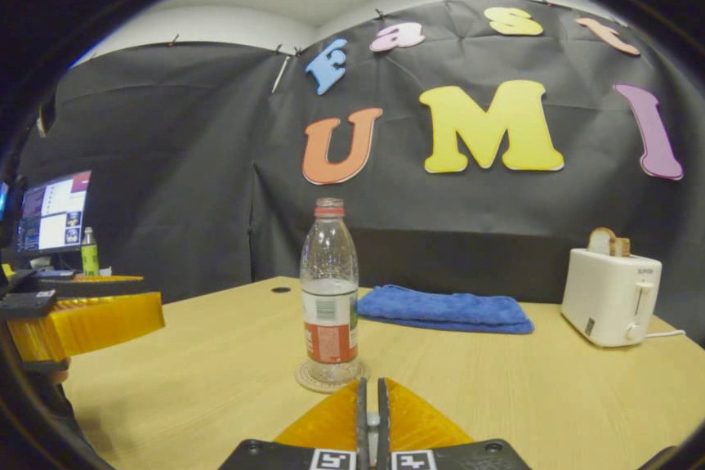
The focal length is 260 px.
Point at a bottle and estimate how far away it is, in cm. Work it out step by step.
Position in the image: (327, 255)
Opposite edges: (301, 293), (357, 290)
Apparent span = sqrt((357 - 301)^2 + (293 - 290)^2) = 56 px
Actual span: about 5.7 cm
Depth = focal length * actual span / apparent span = 260 * 5.7 / 56 = 26.5 cm
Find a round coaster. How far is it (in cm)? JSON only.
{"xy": [302, 373], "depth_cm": 27.8}
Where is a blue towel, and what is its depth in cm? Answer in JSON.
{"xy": [461, 312], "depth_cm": 44.6}
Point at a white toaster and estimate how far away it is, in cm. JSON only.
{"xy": [592, 314], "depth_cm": 30.1}
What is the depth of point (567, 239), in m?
0.447
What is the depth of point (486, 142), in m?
0.524
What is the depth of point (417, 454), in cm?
6.4
